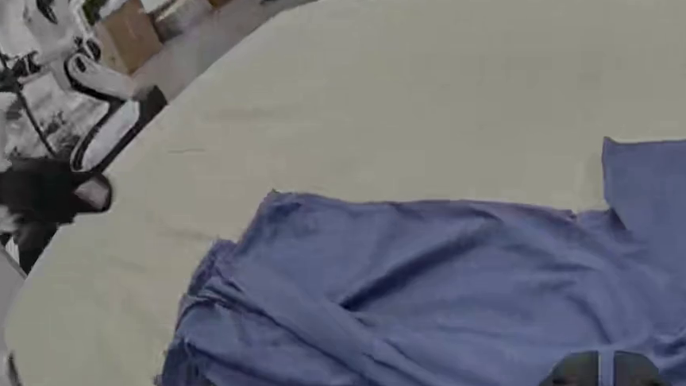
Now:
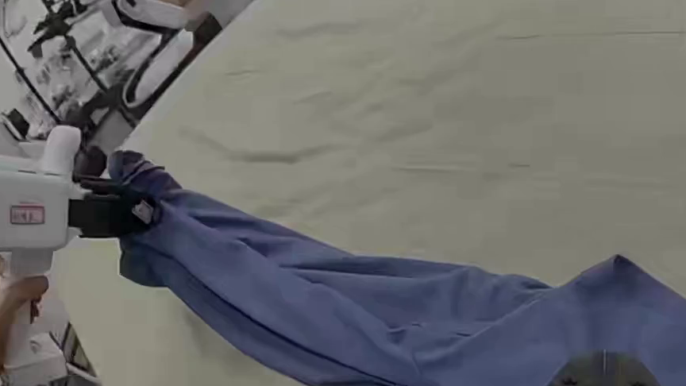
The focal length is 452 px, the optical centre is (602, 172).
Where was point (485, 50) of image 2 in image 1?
[403, 135]
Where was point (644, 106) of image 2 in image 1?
[538, 184]
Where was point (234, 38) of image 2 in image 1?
[179, 114]
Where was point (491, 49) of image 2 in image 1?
[407, 134]
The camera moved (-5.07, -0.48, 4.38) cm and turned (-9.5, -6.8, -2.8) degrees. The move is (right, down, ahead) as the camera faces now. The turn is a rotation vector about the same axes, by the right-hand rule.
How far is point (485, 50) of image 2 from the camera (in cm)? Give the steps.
Match in image 1: (403, 135)
Lens distortion: too large to triangulate
Depth ≈ 55.4 cm
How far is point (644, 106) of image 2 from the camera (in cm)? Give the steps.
Match in image 1: (538, 184)
Lens distortion: small
Corrected for the turn = (538, 184) rotated by (9.5, 6.8, 2.8) degrees = (593, 107)
Disparity in x = 593 - 644 = -51 px
Pixels from centre = 593 - 602 = -9 px
Depth = (focal length · move right - pixels from centre · move ahead) / disparity = (452 · (-5.07) - (-9) · 4.38) / (-51) = (-2291.64 - (-39.42)) / (-51) = -2252.22 / (-51) = 44.2 cm
